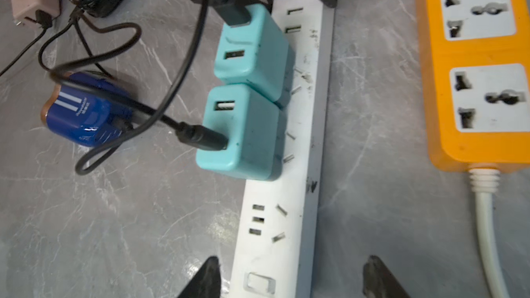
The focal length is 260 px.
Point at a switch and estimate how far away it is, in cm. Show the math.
Position in the image: (261, 283)
Edges: (245, 280), (275, 289)
Apparent size = √((275 - 245)² + (289 - 280)²) = 31 px
Real size ≈ 1.7 cm
Distance from the camera = focal length · real size / apparent size = 260 · 1.7 / 31 = 14.3 cm
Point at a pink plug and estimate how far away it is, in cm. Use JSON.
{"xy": [35, 1], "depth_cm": 29.4}
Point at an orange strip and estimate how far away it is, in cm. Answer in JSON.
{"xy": [482, 54], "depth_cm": 14.1}
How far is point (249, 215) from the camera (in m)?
0.153
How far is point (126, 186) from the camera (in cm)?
22.0
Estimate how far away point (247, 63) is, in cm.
13.6
